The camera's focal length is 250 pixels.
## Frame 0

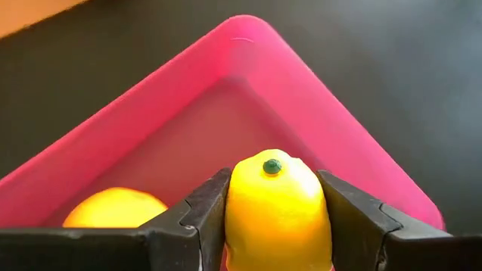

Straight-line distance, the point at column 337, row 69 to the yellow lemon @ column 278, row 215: 206 mm.
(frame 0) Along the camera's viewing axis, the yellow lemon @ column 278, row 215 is 78 mm out.
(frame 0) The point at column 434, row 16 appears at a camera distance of 277 mm.
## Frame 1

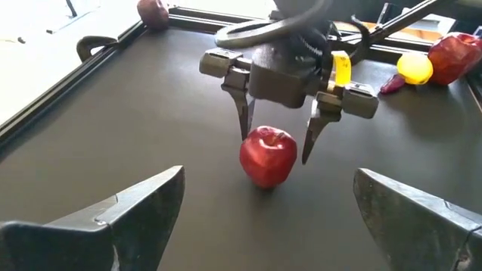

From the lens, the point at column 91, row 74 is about 475 mm away.
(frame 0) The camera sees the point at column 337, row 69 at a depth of 243 mm.
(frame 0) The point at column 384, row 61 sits 255 mm from the camera.
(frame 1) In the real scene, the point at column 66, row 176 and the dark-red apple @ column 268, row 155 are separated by 273 mm, point to point.
